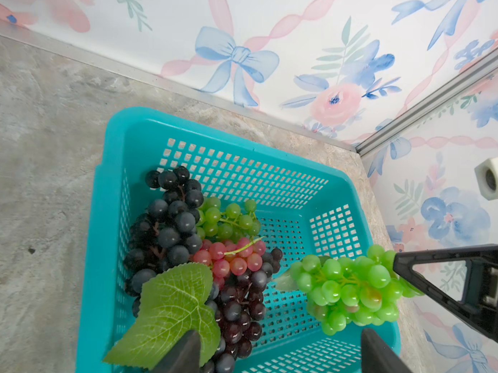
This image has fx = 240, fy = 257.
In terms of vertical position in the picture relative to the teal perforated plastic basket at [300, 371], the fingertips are further up.
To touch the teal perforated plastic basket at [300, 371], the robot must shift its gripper 19 mm to the right, 183 mm down and 93 mm forward.
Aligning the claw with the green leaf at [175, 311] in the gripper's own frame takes 74 mm to the left and 51 mm down.
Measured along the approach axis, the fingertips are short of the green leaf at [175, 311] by 55 mm.
